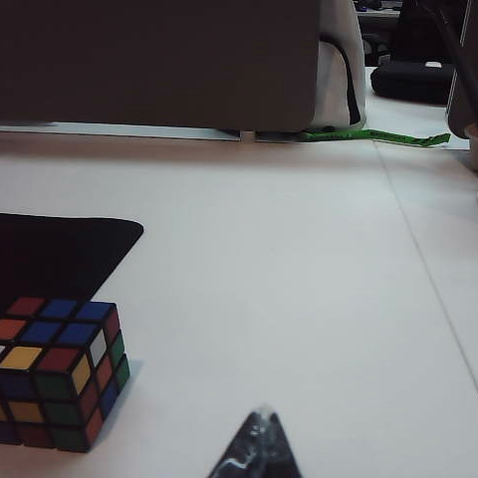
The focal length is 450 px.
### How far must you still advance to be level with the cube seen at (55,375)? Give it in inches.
approx. 3 in

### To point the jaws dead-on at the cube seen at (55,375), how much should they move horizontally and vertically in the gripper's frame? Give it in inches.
4 in left, then 4 in down

